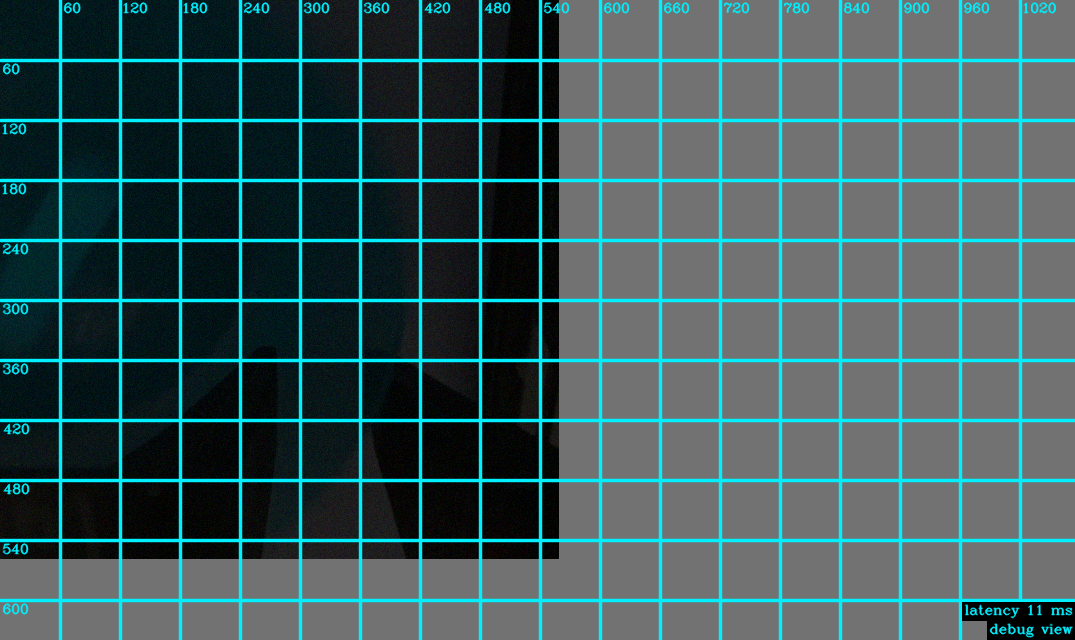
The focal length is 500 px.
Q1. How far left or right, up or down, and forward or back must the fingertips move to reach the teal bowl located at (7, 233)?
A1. To get to the teal bowl located at (7, 233): 3.3 in to the left, 0.8 in up and 1.4 in forward.

